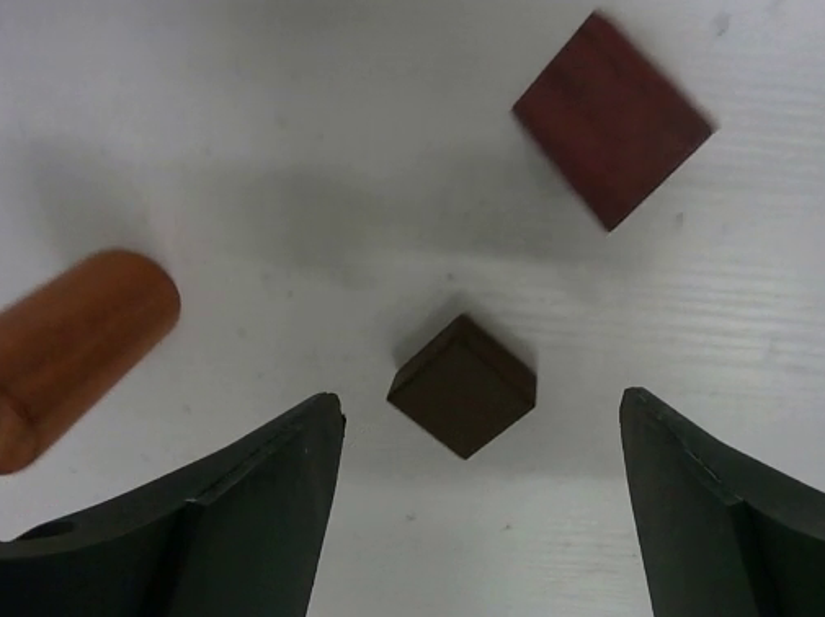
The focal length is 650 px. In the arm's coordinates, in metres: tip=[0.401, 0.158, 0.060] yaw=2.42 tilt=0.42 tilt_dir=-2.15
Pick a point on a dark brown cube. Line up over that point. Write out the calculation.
Dark brown cube: at (463, 387)
Spot straight below the gripper: (489, 351)
Offset right in the image ≈ -0.008 m
Offset up in the image ≈ -0.009 m
Image right, in the arm's axes = (cos(yaw), sin(yaw)) = (cos(2.42), sin(2.42)) = (-0.751, 0.661)
Image up, in the arm's axes = (-sin(yaw), cos(yaw)) = (-0.661, -0.751)
Move = offset right · image right + offset up · image up = -0.008 · (-0.751, 0.661) + (-0.009) · (-0.661, -0.751) = (0.012, 0.001) m
New position = tip + move = (0.401, 0.158) + (0.012, 0.001) = (0.413, 0.159) m
Length of the move = √(0.012² + 0.001²) = 0.012 m
Lined up to begin with (within 0.02 m)? 0.012 < 0.02, so yes
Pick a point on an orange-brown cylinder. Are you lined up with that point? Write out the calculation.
Orange-brown cylinder: at (67, 353)
Spot straight below the gripper: (489, 351)
Offset right in the image ≈ -0.092 m
Offset up in the image ≈ 0.015 m
Image right, in the arm's axes = (cos(yaw), sin(yaw)) = (cos(2.42), sin(2.42)) = (-0.751, 0.661)
Image up, in the arm's axes = (-sin(yaw), cos(yaw)) = (-0.661, -0.751)
Move = offset right · image right + offset up · image up = -0.092 · (-0.751, 0.661) + 0.015 · (-0.661, -0.751) = (0.059, -0.072) m
New position = tip + move = (0.401, 0.158) + (0.059, -0.072) = (0.460, 0.086) m
Length of the move = √(0.059² + (-0.072)²) = 0.093 m
Lined up (within 0.02 m)? 0.093 ≥ 0.02, so no
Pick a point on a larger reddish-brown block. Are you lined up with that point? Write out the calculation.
Larger reddish-brown block: at (613, 119)
Spot straight below the gripper: (489, 351)
Offset right in the image ≈ 0.027 m
Offset up in the image ≈ 0.061 m
Image right, in the arm's axes = (cos(yaw), sin(yaw)) = (cos(2.42), sin(2.42)) = (-0.751, 0.661)
Image up, in the arm's axes = (-sin(yaw), cos(yaw)) = (-0.661, -0.751)
Move = offset right · image right + offset up · image up = 0.027 · (-0.751, 0.661) + 0.061 · (-0.661, -0.751) = (-0.061, -0.028) m
New position = tip + move = (0.401, 0.158) + (-0.061, -0.028) = (0.340, 0.130) m
Length of the move = √((-0.061)² + (-0.028)²) = 0.067 m
Lined up (within 0.02 m)? 0.067 ≥ 0.02, so no
